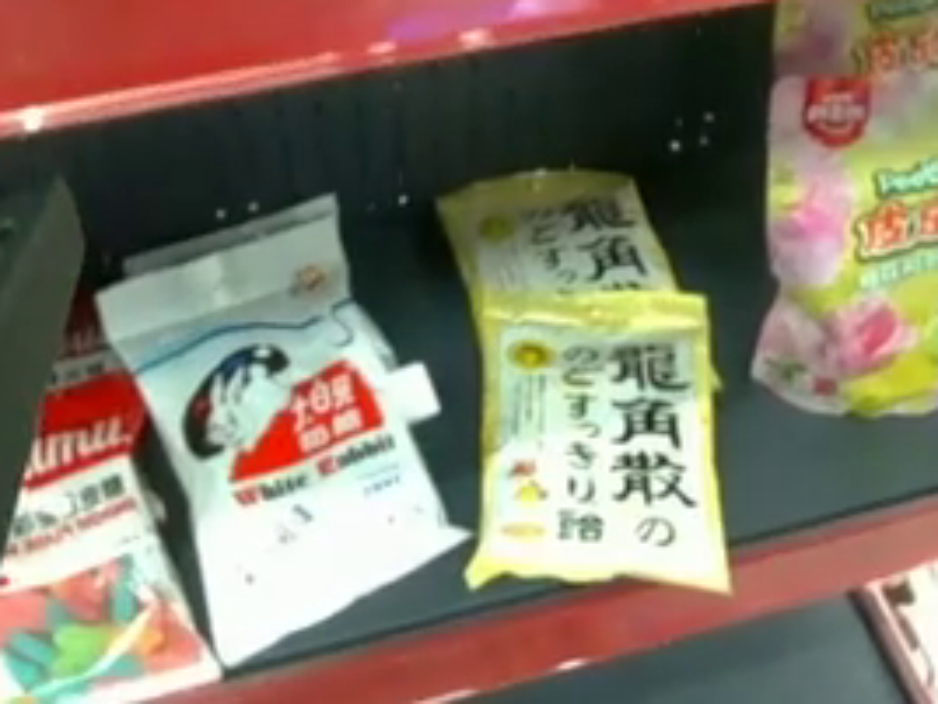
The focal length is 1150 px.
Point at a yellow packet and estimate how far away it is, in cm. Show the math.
Position in the image: (603, 502)
Edges: (483, 438), (710, 441)
Span in the image = √((710 - 483)² + (441 - 438)²) = 227 px
True span ≈ 12.3 cm
Distance = focal length · true span / span in the image = 1150 · 12.3 / 227 = 62.3 cm
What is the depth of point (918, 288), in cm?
60.6
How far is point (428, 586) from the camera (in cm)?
58.4
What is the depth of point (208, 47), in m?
0.26
